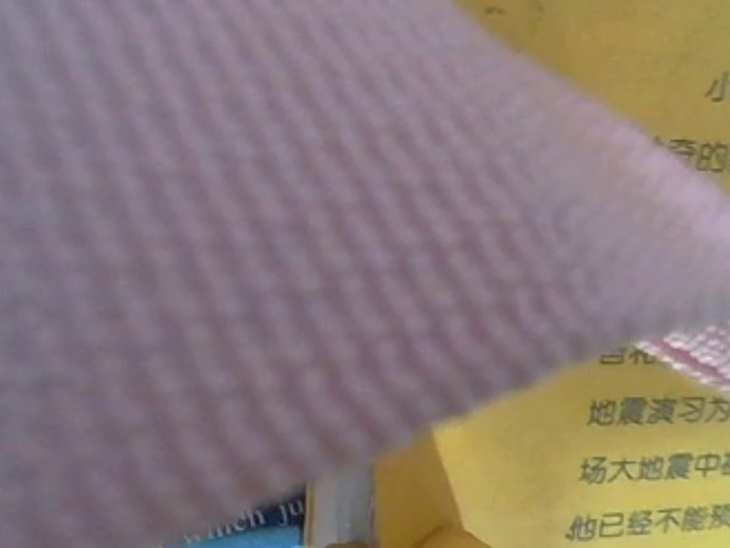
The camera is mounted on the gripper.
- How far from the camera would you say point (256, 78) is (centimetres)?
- roughly 6.6 centimetres
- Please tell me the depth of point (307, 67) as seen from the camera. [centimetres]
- roughly 6.8 centimetres
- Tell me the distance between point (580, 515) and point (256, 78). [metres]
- roughly 0.085 metres
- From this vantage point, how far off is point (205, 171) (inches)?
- roughly 2.4 inches
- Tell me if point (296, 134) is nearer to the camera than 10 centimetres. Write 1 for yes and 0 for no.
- 1
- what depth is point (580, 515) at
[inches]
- roughly 4.8 inches
